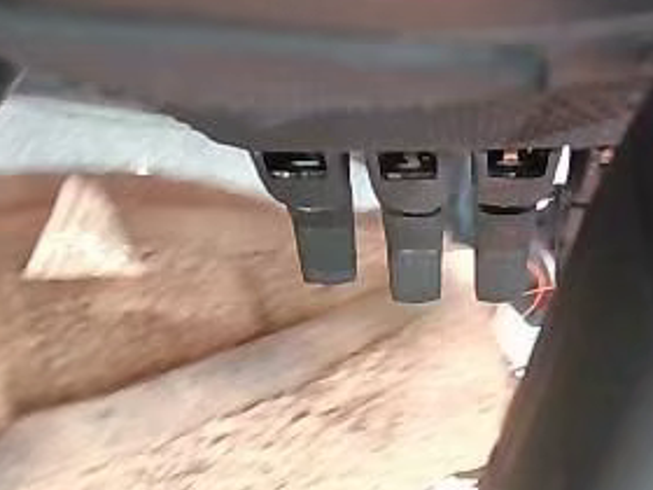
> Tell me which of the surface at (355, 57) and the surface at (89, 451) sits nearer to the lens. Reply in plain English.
That would be the surface at (355, 57).
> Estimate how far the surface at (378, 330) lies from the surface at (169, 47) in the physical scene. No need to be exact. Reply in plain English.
Best guess: 6 inches.
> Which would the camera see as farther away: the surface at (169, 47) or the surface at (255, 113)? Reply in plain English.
The surface at (255, 113) is the more distant one.
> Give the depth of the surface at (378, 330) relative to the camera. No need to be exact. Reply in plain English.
8 inches from the camera.
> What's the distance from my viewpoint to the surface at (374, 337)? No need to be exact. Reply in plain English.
Around 8 inches.
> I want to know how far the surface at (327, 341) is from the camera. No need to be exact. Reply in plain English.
Close to 8 inches.
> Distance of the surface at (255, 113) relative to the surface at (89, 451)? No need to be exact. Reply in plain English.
Somewhere around 5 inches.
